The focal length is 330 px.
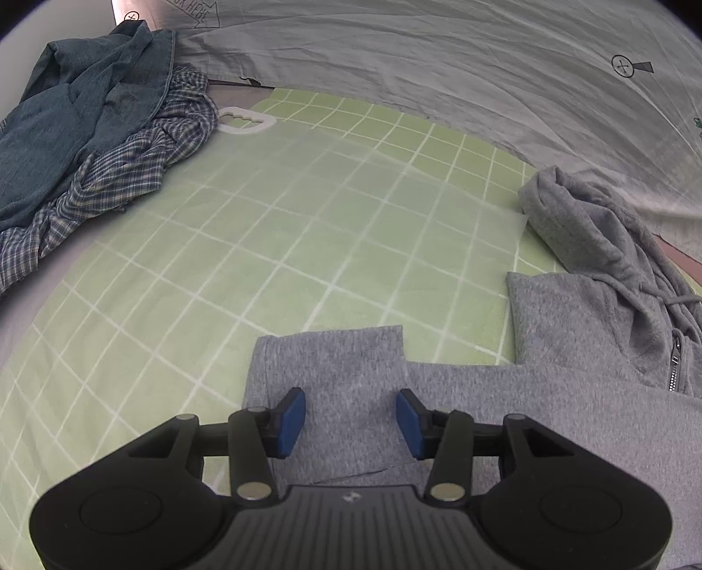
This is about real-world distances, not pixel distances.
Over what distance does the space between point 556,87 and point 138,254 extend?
44.8cm

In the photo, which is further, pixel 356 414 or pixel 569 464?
pixel 356 414

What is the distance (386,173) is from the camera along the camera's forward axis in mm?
270

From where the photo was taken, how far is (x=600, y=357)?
0.182 meters

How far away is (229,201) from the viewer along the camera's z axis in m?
0.242

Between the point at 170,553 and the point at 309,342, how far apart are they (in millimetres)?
146

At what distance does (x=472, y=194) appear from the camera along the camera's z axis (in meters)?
0.268

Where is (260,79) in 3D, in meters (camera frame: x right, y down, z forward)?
(-0.130, -0.346, 0.365)

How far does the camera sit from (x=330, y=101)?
13.34 inches

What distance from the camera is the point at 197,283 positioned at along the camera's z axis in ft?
0.664

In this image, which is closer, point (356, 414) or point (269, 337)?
point (356, 414)

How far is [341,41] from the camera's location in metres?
0.307

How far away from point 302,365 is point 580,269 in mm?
234

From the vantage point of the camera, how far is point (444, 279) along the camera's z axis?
0.217 metres

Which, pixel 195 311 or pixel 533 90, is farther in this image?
pixel 533 90

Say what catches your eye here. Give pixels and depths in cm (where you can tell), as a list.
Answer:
- checked shirt (123, 175): 21.8 cm
- blue garment (83, 105)
- white plastic handle (241, 121): 31.3 cm

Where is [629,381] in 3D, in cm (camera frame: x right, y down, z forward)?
(20.8, 4.6, 17.6)

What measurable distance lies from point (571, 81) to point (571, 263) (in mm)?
224
